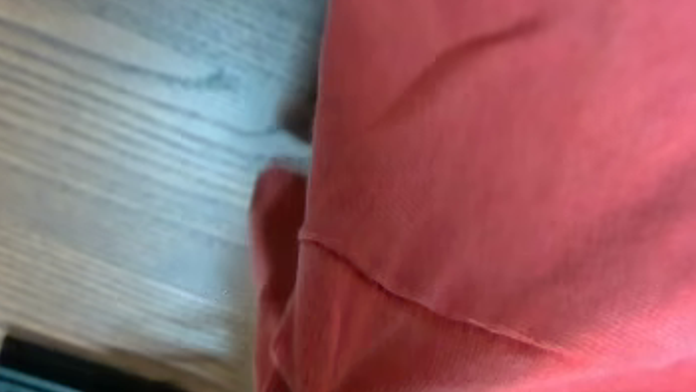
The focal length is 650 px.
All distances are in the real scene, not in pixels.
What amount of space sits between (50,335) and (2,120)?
138 millimetres

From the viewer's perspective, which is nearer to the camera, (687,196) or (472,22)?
(472,22)

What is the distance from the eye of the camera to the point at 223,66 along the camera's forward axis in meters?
0.224

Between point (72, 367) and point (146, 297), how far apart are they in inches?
2.96

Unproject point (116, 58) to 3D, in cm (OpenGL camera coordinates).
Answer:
(-8.3, 4.9, -22.5)

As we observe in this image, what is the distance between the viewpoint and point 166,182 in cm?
26.0

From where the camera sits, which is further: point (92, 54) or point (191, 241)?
point (191, 241)

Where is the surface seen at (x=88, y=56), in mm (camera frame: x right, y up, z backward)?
(-93, 50, -225)

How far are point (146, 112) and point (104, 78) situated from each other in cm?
1.9

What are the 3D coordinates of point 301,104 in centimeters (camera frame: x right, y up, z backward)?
(-1.7, 3.3, -23.3)

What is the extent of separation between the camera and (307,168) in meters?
0.251

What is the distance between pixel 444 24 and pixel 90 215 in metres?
0.172

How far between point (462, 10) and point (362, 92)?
0.039m

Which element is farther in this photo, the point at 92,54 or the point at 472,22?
the point at 92,54

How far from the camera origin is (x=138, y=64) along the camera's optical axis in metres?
0.226

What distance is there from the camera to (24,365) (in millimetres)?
330

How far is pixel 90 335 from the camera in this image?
331 mm

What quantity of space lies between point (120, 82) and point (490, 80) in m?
0.130

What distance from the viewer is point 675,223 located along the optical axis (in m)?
0.225

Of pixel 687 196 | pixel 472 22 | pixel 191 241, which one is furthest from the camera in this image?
pixel 191 241

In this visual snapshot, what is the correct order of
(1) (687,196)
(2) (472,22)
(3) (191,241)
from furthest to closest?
(3) (191,241) → (1) (687,196) → (2) (472,22)

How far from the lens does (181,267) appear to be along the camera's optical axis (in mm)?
292

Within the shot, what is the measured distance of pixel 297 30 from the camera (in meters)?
0.214
